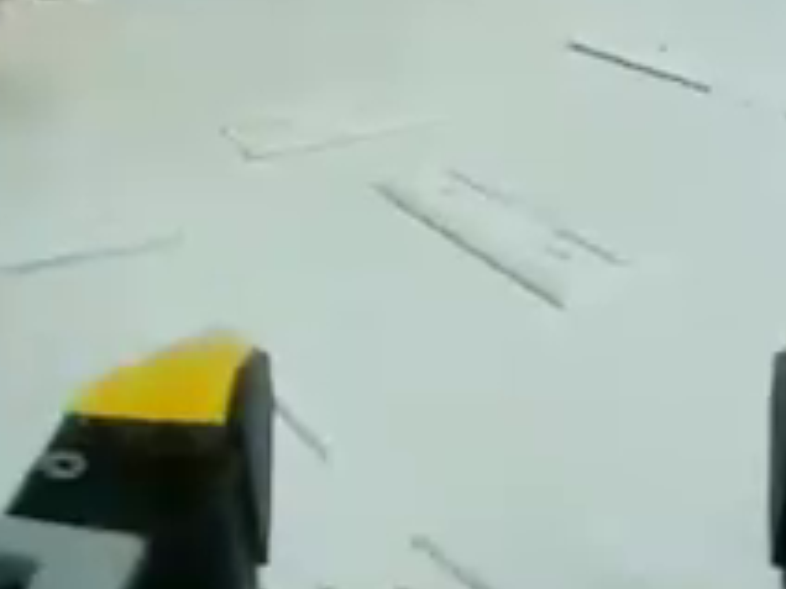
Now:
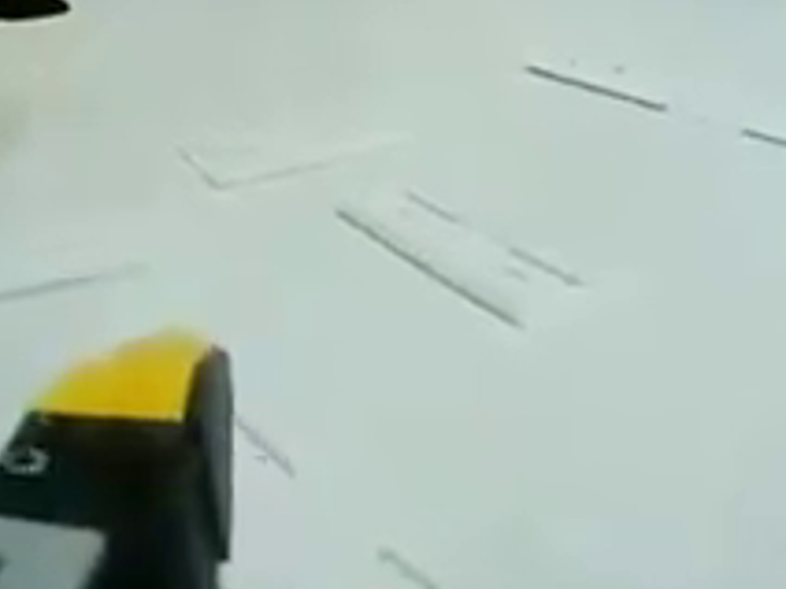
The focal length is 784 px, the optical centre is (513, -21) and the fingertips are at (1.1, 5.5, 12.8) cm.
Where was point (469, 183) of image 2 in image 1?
[511, 161]
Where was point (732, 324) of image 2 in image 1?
[773, 307]
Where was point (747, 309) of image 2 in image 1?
out of view
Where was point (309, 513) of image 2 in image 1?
[340, 497]
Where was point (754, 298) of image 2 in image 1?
out of view
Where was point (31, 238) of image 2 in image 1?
[67, 210]
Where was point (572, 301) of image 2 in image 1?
[613, 281]
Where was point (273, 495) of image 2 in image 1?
[305, 481]
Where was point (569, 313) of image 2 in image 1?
[606, 291]
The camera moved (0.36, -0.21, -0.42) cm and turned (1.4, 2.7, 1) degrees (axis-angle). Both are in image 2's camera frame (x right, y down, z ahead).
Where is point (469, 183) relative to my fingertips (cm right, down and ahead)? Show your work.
In image 1: (511, 161)
Lens distortion: small
Without the rotation = (511, 161) rotated by (-1.4, -2.7, -1) degrees = (477, 182)
Disparity in x = 477 - 469 = 8 px, too small to triangulate
Depth by eye: about 34.2 cm
Right of the camera: about -2.0 cm
Down from the camera: about 9.1 cm
Offset = (right, down, depth) - fingertips = (-2.0, 9.1, 34.2) - (1.1, 5.5, 12.8) = (-3.1, 3.6, 21.4) cm
Between the fingers? no
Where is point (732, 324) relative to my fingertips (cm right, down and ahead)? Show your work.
In image 1: (773, 307)
Lens distortion: too large to triangulate
Depth by eye: about 23.1 cm
Right of the camera: about 7.1 cm
Down from the camera: about 11.3 cm
Offset = (right, down, depth) - fingertips = (7.1, 11.3, 23.1) - (1.1, 5.5, 12.8) = (6.0, 5.8, 10.3) cm
Between the fingers? no
